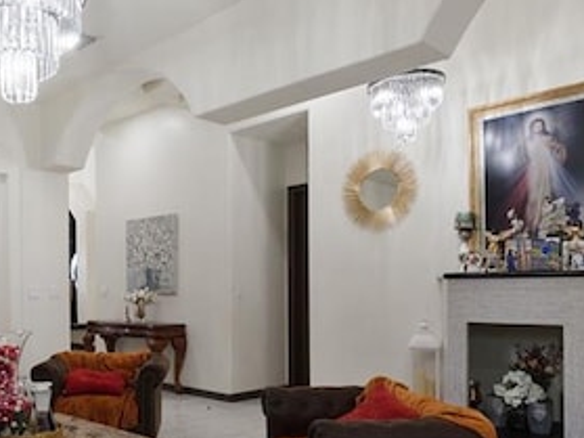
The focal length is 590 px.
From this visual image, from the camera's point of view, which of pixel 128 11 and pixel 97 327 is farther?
pixel 97 327

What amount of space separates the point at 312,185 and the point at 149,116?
2.62 metres

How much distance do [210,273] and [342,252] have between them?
1672 millimetres

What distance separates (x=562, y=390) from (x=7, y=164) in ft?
15.4

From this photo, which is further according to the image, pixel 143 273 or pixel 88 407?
pixel 143 273

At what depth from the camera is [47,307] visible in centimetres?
521

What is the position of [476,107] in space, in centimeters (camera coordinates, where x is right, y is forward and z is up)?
(134, 515, 81)

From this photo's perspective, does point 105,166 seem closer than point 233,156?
No

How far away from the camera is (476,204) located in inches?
198

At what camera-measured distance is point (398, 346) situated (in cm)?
528

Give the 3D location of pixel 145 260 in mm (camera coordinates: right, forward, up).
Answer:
(-1830, 7209, -517)

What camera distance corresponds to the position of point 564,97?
4797mm

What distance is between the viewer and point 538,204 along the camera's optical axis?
15.7ft

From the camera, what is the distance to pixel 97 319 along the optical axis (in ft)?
25.3

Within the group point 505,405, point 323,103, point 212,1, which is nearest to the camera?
point 212,1

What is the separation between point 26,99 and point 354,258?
11.6 ft

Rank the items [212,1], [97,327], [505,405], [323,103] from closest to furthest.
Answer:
[212,1], [505,405], [323,103], [97,327]

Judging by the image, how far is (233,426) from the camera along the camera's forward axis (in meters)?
5.20

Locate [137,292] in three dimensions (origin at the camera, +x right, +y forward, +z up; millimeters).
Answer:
(-1934, 7165, -909)

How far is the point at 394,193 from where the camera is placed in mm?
5482

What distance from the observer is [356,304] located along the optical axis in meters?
5.54

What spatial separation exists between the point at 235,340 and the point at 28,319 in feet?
7.54

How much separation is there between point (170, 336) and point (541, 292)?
386 cm
